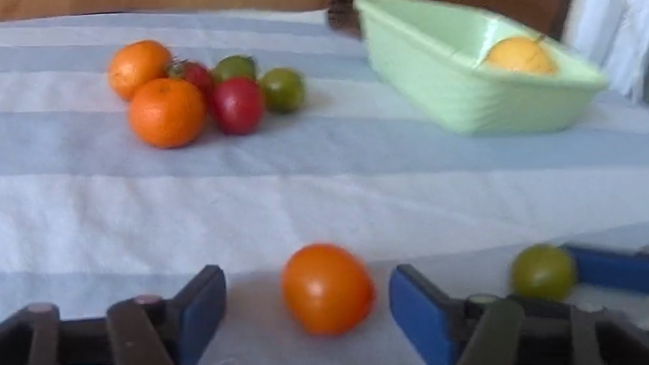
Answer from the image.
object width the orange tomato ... 0.029 m
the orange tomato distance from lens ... 0.147 m
